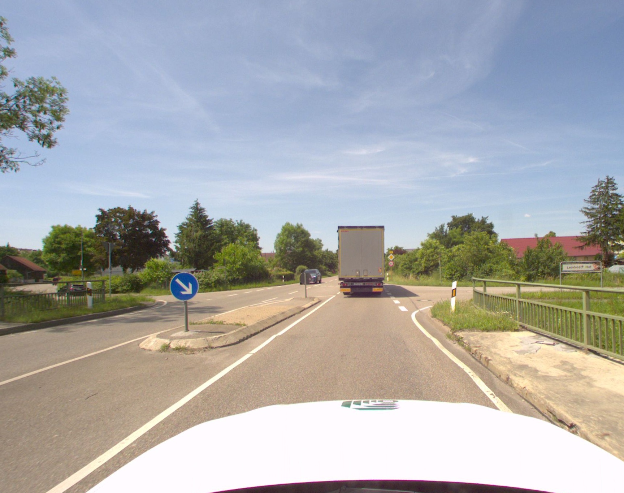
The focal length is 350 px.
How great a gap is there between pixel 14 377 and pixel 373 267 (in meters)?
15.2

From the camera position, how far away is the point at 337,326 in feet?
30.3

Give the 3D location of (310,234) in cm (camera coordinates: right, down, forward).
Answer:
(29, -221, 7209)

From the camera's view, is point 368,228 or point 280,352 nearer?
point 280,352

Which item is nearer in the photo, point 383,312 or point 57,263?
point 383,312

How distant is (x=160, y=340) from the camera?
7299 millimetres

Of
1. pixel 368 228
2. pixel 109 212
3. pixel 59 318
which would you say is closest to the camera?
pixel 59 318

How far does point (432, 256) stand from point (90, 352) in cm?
3827

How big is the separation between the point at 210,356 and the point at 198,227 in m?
66.0

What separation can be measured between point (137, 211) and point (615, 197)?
3747 inches

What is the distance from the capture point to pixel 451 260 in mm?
37124

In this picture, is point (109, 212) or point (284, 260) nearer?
point (109, 212)

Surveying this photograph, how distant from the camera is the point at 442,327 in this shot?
7.89m

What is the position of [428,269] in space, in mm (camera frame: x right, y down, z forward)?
(14369, 2784, 40797)

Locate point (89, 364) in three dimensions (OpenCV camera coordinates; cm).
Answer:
(-348, 189, 612)

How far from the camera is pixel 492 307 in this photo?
8477 mm

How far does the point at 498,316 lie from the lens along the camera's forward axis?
6.99 meters

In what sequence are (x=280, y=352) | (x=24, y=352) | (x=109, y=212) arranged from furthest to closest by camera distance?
1. (x=109, y=212)
2. (x=24, y=352)
3. (x=280, y=352)

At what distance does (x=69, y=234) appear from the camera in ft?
259

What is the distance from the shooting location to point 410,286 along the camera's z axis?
100 ft

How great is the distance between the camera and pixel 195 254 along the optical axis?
6846cm

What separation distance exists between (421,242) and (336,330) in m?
35.7

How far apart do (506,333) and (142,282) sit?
42.1 metres
